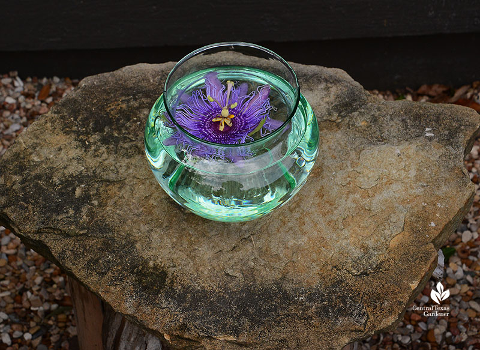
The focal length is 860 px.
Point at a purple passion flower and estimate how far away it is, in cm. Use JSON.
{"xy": [222, 115], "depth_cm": 59.7}
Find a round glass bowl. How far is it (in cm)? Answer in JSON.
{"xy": [231, 133], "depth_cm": 59.7}
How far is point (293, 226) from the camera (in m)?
0.644
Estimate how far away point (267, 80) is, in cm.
64.1
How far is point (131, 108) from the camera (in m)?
0.709
